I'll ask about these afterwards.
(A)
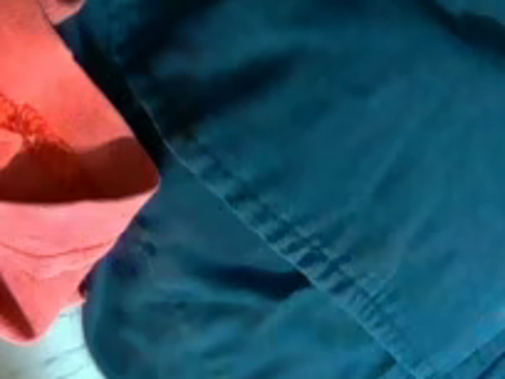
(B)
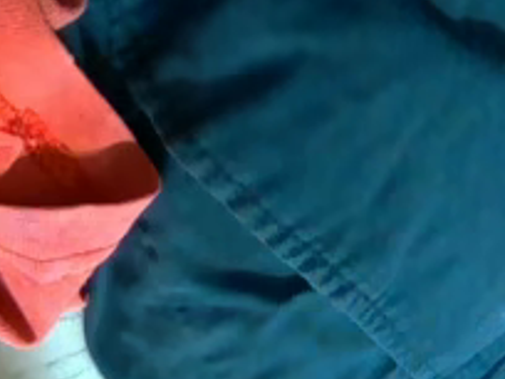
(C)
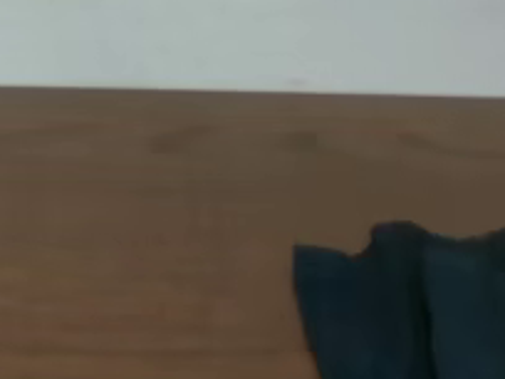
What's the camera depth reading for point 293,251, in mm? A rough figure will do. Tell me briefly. About 433 millimetres.
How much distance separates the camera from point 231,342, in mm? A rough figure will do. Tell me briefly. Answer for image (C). About 371 millimetres from the camera.
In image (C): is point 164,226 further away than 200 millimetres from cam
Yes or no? yes
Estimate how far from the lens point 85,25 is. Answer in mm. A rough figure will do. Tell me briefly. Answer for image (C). Close to 568 millimetres.
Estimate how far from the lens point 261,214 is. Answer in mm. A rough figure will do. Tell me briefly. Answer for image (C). Close to 467 millimetres.
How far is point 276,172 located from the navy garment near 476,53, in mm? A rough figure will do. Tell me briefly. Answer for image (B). About 43 millimetres.
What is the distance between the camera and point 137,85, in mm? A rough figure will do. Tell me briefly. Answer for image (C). 594 millimetres or so.
